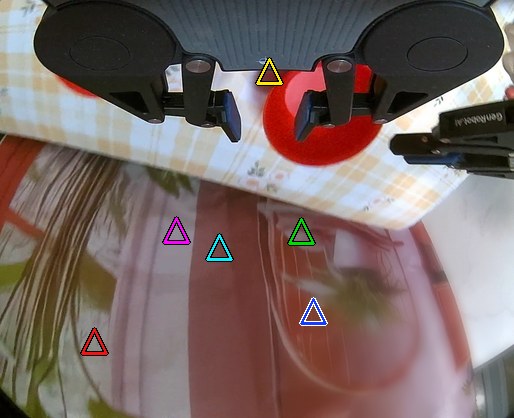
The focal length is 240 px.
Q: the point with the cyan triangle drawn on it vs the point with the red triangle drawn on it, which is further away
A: point with the cyan triangle drawn on it
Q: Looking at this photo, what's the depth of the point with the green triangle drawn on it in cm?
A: 45.8
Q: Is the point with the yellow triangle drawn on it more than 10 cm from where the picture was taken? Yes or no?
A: Yes.
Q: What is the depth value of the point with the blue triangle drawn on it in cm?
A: 34.4
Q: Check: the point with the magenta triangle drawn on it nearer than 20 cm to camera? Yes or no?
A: No.
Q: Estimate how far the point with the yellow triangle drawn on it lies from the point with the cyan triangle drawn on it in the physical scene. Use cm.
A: 25.4
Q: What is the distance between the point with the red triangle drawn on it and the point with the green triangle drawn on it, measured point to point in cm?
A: 39.3
